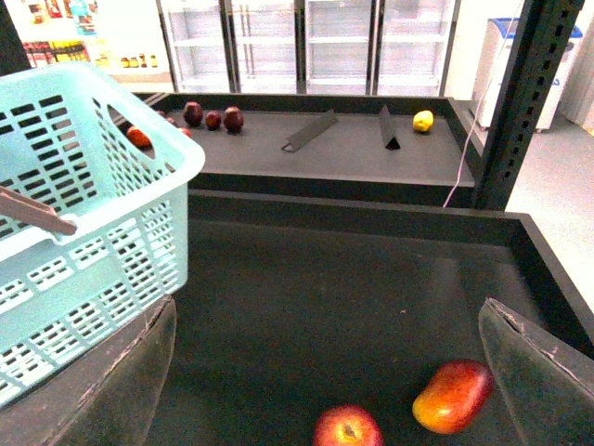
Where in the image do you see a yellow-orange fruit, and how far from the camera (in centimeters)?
(454, 397), 43.4 centimeters

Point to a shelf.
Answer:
(353,150)

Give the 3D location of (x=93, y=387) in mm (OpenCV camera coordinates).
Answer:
(-36, 29, 65)

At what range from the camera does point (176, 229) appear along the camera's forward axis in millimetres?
363

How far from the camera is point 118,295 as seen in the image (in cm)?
36.9

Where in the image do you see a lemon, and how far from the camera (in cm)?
(424, 120), 127.7 cm

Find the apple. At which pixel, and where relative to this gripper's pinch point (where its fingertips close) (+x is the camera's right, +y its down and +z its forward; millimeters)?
[345,430], offset (45, 199, 301)

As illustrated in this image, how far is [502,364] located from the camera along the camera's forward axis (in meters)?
0.091

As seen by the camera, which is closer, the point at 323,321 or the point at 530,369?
the point at 530,369

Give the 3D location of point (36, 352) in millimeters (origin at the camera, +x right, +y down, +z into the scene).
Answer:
(-236, 113, 332)

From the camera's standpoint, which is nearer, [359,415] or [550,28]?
[359,415]

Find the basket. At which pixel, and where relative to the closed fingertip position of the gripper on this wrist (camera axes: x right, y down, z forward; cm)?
[103, 233], offset (-15.6, -1.8, 18.2)

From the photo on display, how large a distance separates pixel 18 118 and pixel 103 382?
0.483m

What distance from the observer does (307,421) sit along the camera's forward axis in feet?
1.536

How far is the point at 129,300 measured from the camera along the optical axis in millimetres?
380

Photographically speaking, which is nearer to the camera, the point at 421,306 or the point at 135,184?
the point at 135,184

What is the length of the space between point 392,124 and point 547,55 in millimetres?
686

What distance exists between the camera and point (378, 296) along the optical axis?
65.3 centimetres

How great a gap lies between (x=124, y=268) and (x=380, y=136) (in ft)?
3.591

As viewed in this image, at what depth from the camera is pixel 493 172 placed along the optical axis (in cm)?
73.0

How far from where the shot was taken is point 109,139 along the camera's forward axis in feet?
1.455

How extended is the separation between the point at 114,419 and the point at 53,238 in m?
0.222
